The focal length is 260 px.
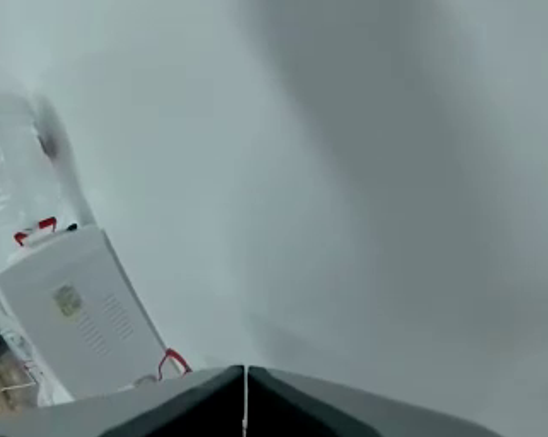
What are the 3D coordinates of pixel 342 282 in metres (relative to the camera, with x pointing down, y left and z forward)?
(0.096, -0.105, 0.381)

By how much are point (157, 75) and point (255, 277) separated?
380 mm

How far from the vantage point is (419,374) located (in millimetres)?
380

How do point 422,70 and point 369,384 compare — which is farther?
point 369,384

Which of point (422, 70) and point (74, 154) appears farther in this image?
point (74, 154)

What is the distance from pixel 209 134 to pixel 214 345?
1.544 feet

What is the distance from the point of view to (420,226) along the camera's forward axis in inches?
12.38

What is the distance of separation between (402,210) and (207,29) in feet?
1.194

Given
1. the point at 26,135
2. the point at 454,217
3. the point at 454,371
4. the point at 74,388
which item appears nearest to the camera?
the point at 454,217

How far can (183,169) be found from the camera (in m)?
0.421

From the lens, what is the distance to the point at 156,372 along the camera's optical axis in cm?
61.7

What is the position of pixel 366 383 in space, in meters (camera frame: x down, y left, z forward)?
(0.308, -0.183, 0.427)

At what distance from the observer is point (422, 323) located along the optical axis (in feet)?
1.153

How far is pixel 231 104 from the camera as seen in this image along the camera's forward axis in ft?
1.157

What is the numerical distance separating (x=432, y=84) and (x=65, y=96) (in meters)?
0.715

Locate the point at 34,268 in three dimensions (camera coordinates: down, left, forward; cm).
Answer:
(9.8, 50.5, 40.9)

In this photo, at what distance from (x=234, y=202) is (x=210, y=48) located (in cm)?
23.3

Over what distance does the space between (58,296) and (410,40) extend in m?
0.754

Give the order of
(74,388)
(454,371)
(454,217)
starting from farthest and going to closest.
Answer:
(74,388) > (454,371) > (454,217)

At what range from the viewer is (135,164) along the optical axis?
1.505 feet

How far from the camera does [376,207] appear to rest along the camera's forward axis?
1.079 feet

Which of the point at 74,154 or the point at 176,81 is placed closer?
the point at 176,81

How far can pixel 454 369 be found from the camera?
0.351 metres
